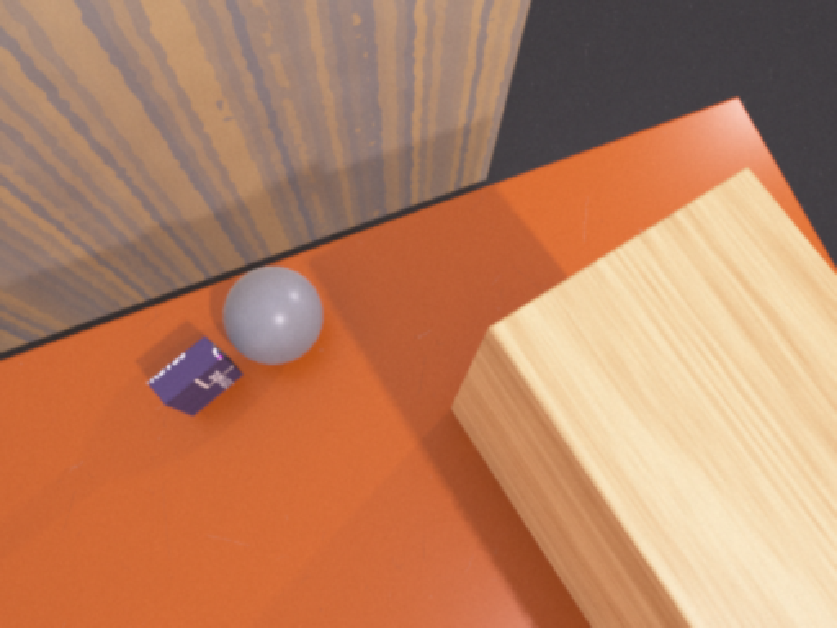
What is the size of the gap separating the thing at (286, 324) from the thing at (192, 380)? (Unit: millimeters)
7 mm
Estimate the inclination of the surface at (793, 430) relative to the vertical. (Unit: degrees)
90°
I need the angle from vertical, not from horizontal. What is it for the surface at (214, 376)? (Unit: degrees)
0°
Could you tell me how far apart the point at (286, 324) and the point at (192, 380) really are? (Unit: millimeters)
56 mm
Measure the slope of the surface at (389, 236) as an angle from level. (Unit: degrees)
0°
